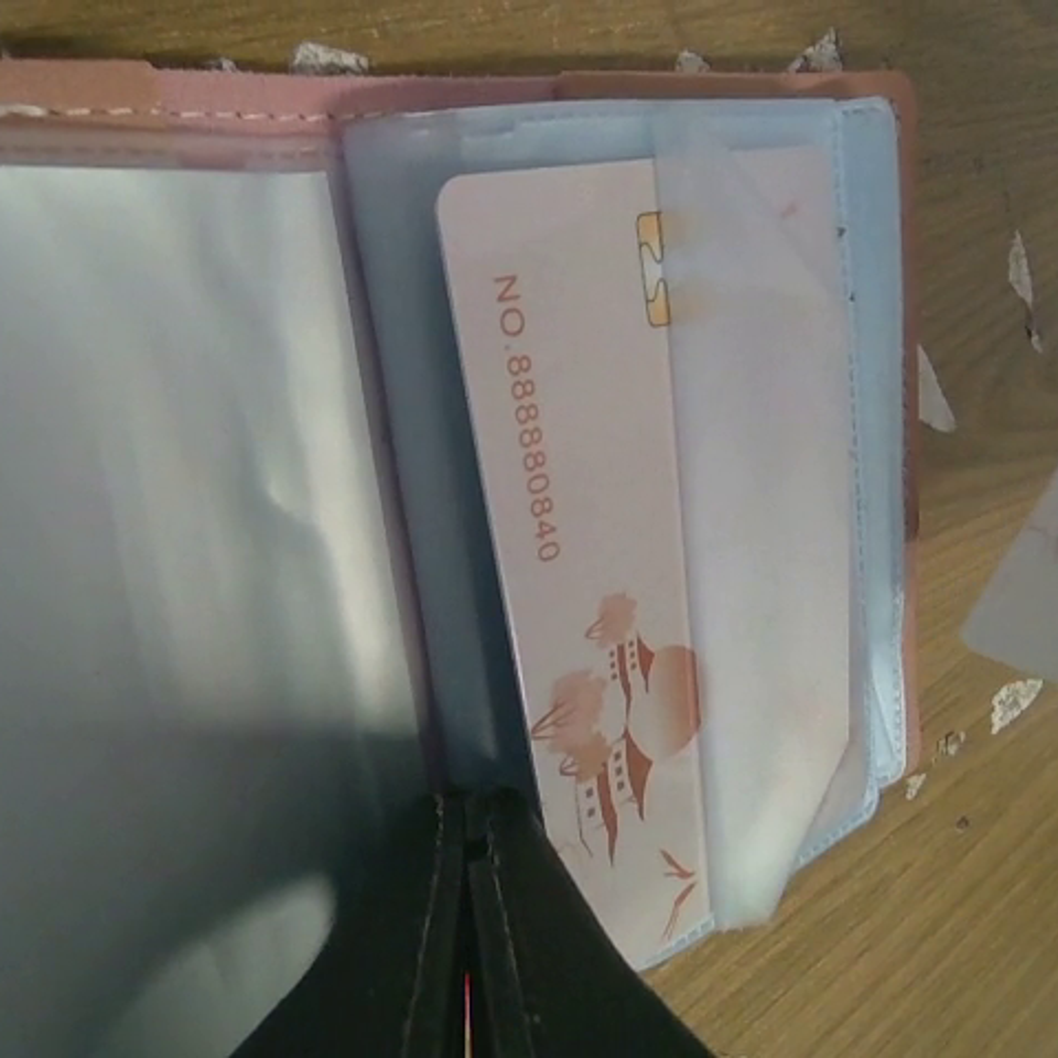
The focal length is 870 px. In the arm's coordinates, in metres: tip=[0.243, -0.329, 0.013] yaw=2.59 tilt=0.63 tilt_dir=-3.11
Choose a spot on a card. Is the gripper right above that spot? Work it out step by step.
Card: pixel (552, 252)
Where the gripper would land: (452, 839)
Gap right in the picture ~ 0.003 m
Gap up in the picture ~ 0.062 m
Picture right, in the arm's axes = (cos(yaw), sin(yaw)) = (cos(2.59), sin(2.59)) = (-0.852, 0.524)
Picture up, in the arm's axes = (-sin(yaw), cos(yaw)) = (-0.524, -0.852)
Move = gap right * picture right + gap up * picture up = 0.003 * (-0.852, 0.524) + 0.062 * (-0.524, -0.852) = (-0.035, -0.051) m
New position = tip + move = (0.243, -0.329) + (-0.035, -0.051) = (0.208, -0.380) m
Distance to move = sqrt((-0.035)**2 + (-0.051)**2) = 0.062 m
Lined up (within 0.02 m)? 0.062 >= 0.02, so no
